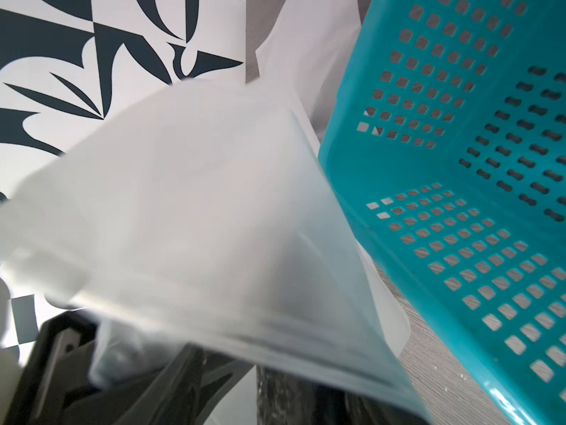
(1) Is the basket seen at <465, 221> more distant from the camera than 10 centimeters? (yes/no)
Solution: yes
(2) How far away from the viewer does the surface at <508, 119> sit? Tell me briefly.
Solution: 17.1 centimeters or so.
(3) The surface at <235, 57> vs the surface at <434, 384>, which is nearer the lens? Answer in a sentence.
Solution: The surface at <434, 384> is closer to the camera.
